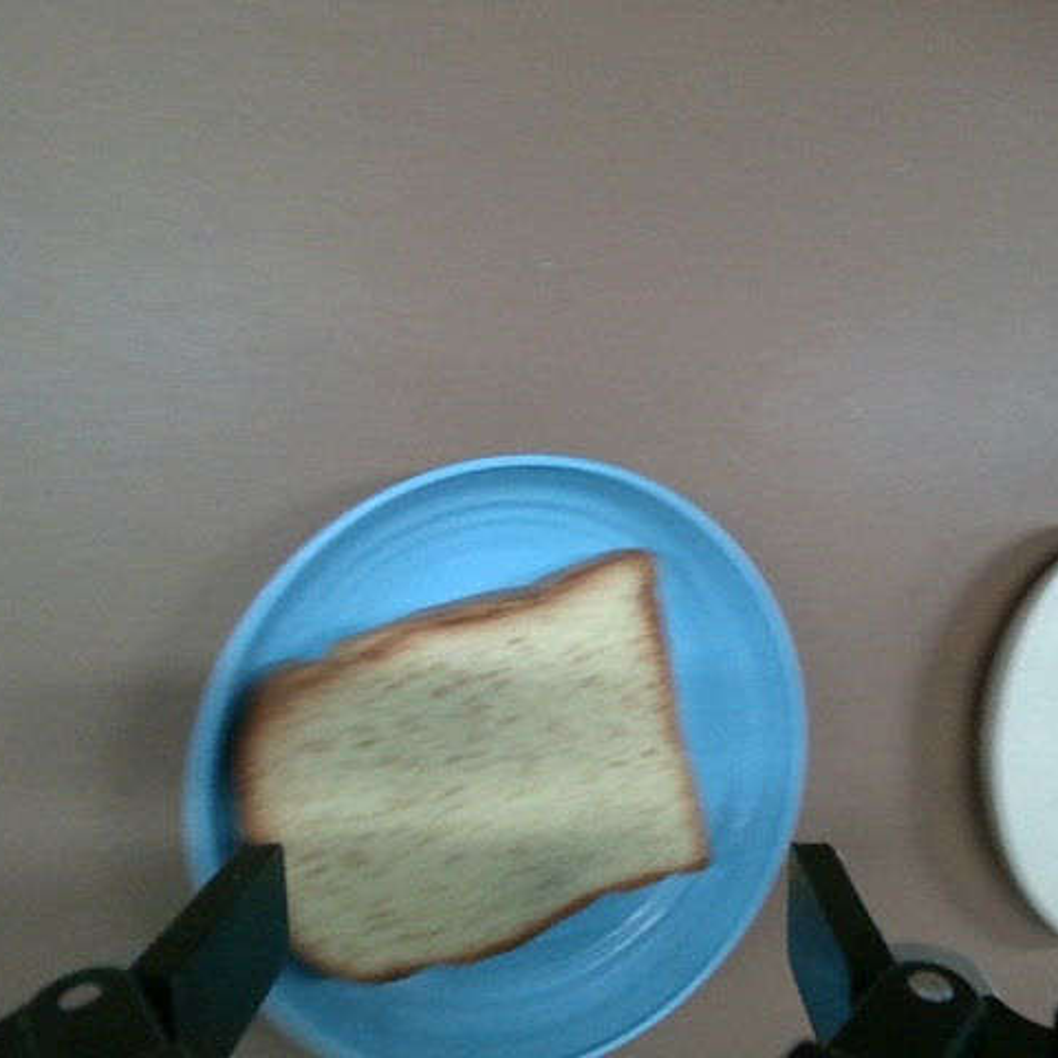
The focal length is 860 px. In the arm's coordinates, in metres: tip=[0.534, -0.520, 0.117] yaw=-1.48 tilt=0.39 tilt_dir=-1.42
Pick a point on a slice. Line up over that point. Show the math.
Slice: pixel (461, 776)
Spot straight below the gripper: (432, 725)
Error right in the image ≈ 0.008 m
Error up in the image ≈ -0.017 m
Image right, in the arm's axes = (cos(yaw), sin(yaw)) = (cos(-1.48), sin(-1.48)) = (0.091, -0.996)
Image up, in the arm's axes = (-sin(yaw), cos(yaw)) = (0.996, 0.091)
Move = error right × image right + error up × image up = 0.008 × (0.091, -0.996) + (-0.017) × (0.996, 0.091) = (-0.016, -0.010) m
Target = tip + move = (0.534, -0.520) + (-0.016, -0.010) = (0.518, -0.530) m
Distance to move = √((-0.016)² + (-0.010)²) = 0.019 m
Lined up to begin with (within 0.02 m)? 0.019 < 0.02, so yes
